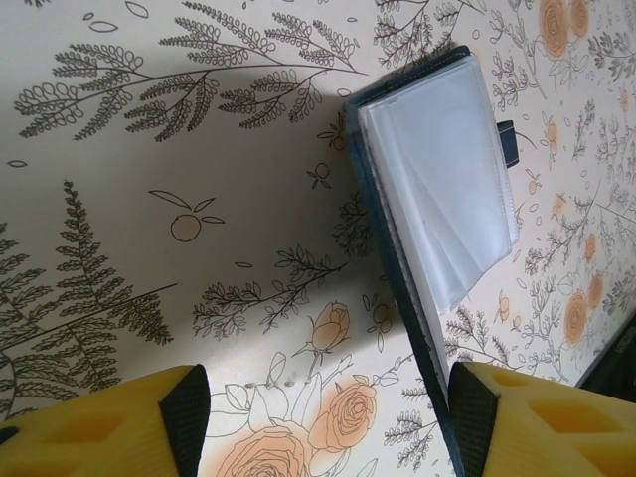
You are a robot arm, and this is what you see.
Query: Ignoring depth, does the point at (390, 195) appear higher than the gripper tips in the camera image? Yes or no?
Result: Yes.
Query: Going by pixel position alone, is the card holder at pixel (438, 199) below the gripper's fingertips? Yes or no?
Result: No.
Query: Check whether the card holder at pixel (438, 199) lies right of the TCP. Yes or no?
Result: Yes.
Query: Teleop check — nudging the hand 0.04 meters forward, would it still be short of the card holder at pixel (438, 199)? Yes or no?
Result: Yes.
